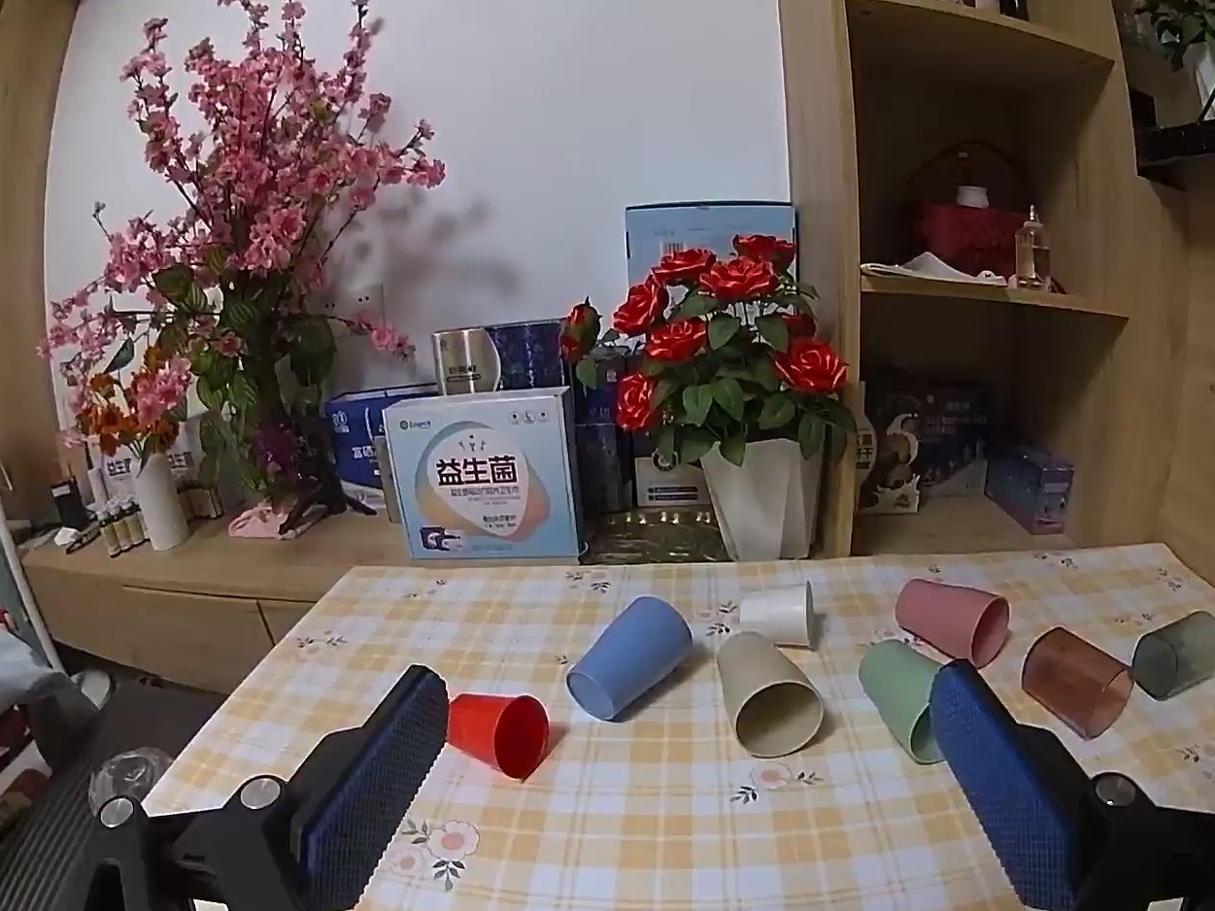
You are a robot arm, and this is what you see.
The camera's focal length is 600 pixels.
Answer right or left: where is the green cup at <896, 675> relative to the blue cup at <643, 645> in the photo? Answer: right
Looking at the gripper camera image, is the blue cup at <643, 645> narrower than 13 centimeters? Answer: yes
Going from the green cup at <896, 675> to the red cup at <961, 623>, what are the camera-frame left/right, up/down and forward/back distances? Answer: right 9 centimeters / up 2 centimeters / forward 6 centimeters
